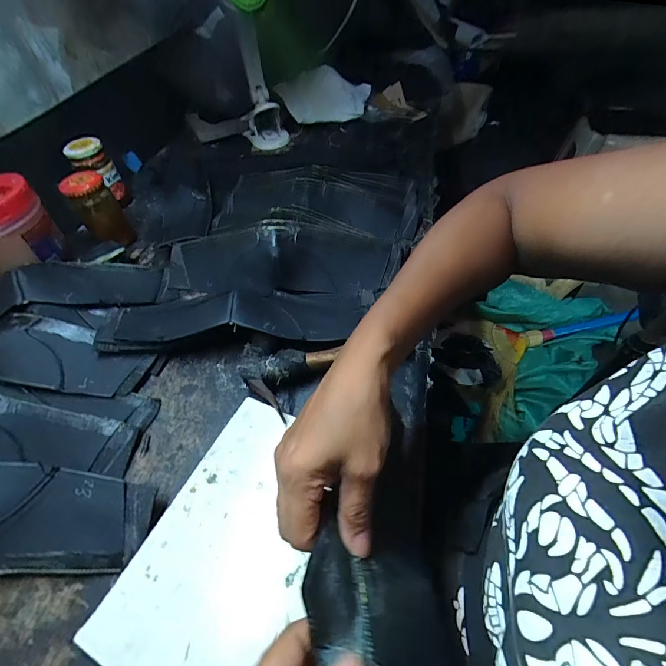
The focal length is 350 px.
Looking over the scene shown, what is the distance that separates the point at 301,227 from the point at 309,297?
97mm

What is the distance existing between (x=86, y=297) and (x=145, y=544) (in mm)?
322

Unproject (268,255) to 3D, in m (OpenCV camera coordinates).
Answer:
(-0.083, -0.100, 0.454)

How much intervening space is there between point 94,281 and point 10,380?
0.511 ft

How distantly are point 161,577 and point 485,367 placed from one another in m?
0.76

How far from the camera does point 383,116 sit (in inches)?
32.10

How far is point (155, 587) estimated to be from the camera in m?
0.28

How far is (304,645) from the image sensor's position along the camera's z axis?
0.18 m

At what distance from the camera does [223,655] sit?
9.79 inches

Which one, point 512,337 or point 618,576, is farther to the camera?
point 512,337

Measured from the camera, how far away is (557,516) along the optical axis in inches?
7.12

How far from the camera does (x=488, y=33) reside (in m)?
1.00

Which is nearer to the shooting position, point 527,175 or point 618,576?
point 618,576

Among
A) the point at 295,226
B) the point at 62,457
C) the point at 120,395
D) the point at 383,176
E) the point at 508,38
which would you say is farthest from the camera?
the point at 508,38

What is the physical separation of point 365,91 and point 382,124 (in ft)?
0.28

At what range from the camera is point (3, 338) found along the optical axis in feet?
1.29

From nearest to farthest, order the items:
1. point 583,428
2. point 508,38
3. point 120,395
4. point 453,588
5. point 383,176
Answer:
point 583,428 < point 453,588 < point 120,395 < point 383,176 < point 508,38

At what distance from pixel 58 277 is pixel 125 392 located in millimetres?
195

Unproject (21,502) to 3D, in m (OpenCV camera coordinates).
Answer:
(-0.262, 0.143, 0.298)

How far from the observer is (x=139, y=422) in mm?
383

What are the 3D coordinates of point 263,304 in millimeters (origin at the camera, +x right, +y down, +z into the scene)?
(-86, -35, 439)

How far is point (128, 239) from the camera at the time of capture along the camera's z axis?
22.67 inches

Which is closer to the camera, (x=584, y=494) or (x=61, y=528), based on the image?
(x=584, y=494)
